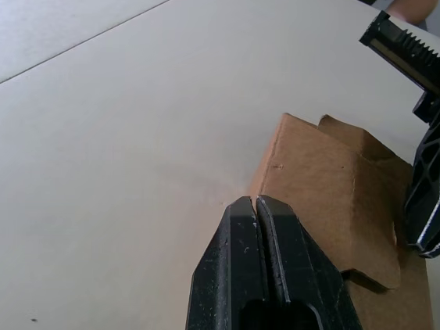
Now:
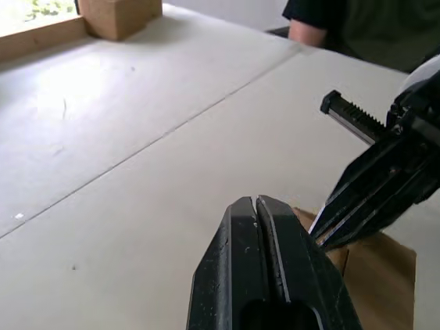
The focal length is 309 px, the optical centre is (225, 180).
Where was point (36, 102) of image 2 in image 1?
out of view
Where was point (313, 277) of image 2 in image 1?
on the gripper
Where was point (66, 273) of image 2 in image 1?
out of view
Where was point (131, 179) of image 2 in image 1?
[56, 85]
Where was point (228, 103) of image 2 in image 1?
[173, 6]
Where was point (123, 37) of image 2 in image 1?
out of view
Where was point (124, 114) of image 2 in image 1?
[36, 5]
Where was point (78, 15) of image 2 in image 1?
out of view
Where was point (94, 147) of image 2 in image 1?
out of view
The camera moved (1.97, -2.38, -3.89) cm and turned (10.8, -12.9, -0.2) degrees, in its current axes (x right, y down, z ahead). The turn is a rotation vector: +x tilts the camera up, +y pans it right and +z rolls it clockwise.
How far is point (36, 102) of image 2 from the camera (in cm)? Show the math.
Same point in image 1: out of view, so can't triangulate
Estimated depth ≈ 38.9 cm
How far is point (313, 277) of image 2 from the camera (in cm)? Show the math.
Same point in image 1: it moves with the camera, so can't triangulate
Estimated depth ≈ 6.1 cm
